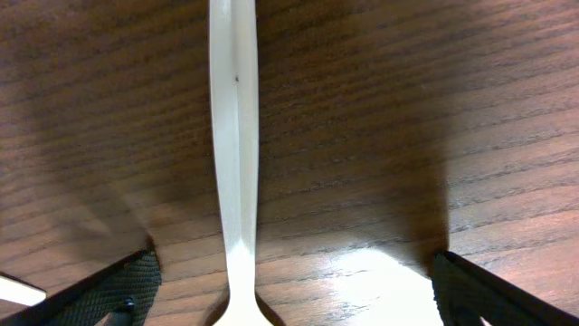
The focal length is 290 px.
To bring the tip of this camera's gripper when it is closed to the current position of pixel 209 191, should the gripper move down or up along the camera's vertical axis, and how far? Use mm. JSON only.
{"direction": "up", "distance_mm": 26}

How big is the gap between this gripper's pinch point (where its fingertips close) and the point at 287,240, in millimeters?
10

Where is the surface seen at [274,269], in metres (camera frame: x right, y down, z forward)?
(-0.006, 0.035, 0.097)

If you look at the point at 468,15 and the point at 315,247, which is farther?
the point at 315,247

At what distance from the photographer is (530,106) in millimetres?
76

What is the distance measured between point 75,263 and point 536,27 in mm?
147

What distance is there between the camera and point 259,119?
0.077 m

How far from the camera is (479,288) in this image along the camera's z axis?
0.071 m

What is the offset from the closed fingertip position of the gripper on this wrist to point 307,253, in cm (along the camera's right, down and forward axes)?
(0.6, -0.5, -0.1)

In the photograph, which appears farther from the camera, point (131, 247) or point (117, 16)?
point (131, 247)

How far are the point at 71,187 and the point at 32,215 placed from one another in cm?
1.8

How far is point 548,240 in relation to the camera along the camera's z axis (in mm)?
92

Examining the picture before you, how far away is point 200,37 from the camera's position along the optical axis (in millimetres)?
70

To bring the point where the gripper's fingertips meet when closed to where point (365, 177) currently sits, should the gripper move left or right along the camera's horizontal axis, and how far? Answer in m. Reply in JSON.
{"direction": "right", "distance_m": 0.022}

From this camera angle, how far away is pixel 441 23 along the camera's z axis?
6.9 cm

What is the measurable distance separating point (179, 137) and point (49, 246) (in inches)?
2.38

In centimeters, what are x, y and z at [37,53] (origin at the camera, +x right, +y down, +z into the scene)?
(-6.3, -2.7, 7.2)

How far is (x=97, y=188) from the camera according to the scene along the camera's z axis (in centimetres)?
8.6

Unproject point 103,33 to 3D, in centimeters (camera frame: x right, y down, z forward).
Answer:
(-4.5, -3.1, 7.0)

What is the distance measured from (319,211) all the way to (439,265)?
0.041m

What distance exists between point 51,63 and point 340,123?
74 millimetres

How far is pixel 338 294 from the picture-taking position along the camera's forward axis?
100 mm

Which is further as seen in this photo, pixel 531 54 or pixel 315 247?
pixel 315 247

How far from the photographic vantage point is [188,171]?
0.274ft

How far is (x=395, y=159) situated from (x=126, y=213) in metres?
0.081
